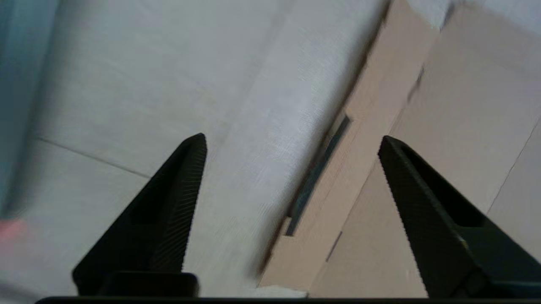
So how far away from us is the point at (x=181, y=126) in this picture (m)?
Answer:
0.268 meters
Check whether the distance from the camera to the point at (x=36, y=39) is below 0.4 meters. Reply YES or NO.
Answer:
YES
